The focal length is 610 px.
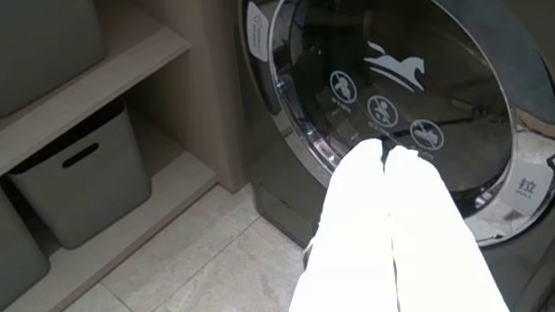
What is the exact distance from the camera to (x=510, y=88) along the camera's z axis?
704 millimetres

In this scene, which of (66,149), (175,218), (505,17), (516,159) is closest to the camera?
(505,17)

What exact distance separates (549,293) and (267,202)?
643mm

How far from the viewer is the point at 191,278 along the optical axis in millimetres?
1373

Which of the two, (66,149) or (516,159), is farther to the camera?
(66,149)

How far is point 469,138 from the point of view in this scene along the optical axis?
81.0 centimetres

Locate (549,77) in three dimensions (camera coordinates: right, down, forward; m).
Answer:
(0.300, -0.087, 0.657)

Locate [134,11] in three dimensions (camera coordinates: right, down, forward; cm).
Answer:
(-27.3, -27.7, 123.0)

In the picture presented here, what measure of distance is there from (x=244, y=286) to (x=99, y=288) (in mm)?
320

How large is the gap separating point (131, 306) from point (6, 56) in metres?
0.606

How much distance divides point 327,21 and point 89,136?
544 mm

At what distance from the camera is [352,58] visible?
2.875ft

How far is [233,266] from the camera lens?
1388mm

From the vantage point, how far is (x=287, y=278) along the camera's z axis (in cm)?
136.0

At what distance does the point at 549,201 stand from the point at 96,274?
95.9cm

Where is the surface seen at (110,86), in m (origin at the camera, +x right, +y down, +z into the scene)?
(-0.292, -0.121, 1.116)

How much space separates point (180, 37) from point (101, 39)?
0.150 metres

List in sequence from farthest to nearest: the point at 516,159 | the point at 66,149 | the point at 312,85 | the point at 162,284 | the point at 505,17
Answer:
the point at 162,284 > the point at 66,149 > the point at 312,85 > the point at 516,159 > the point at 505,17

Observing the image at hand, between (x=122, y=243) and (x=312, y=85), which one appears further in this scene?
(x=122, y=243)

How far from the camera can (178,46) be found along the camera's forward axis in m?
1.179

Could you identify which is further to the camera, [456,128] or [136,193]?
[136,193]

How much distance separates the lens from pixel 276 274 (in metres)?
1.367

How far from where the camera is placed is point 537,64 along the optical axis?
2.153 feet
